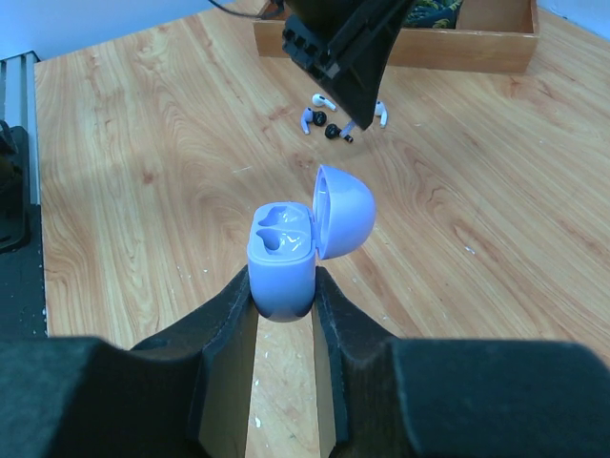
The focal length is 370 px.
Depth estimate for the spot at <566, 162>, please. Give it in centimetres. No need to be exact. 36cm
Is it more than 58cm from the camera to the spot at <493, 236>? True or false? false
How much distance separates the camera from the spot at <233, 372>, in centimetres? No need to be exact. 9cm
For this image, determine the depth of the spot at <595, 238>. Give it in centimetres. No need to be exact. 31cm
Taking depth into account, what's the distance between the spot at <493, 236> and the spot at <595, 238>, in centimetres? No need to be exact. 8cm
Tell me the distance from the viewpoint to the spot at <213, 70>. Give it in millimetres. 515mm
